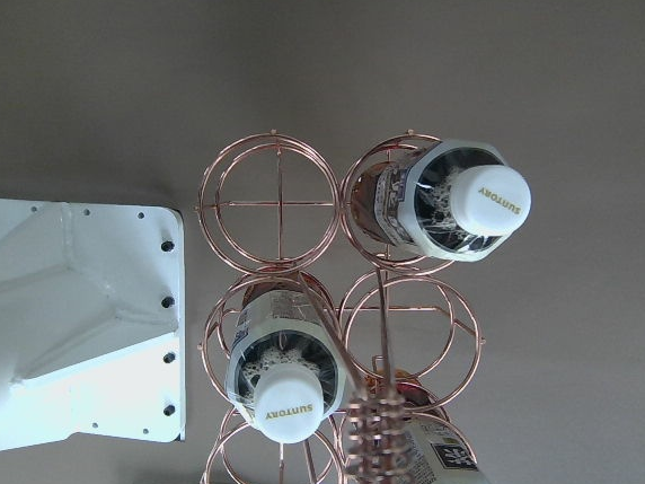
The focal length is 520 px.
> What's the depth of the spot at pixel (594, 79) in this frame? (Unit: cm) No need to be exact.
Approx. 46 centimeters.
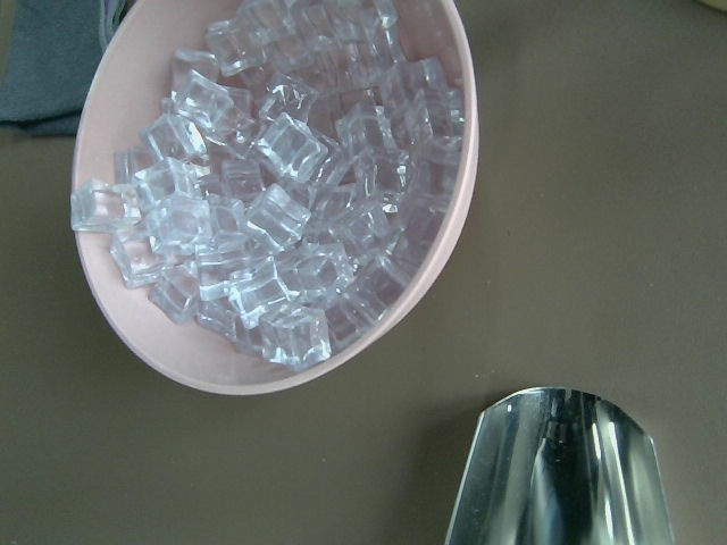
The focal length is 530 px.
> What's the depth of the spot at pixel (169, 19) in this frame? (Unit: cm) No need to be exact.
Approx. 25 centimeters.
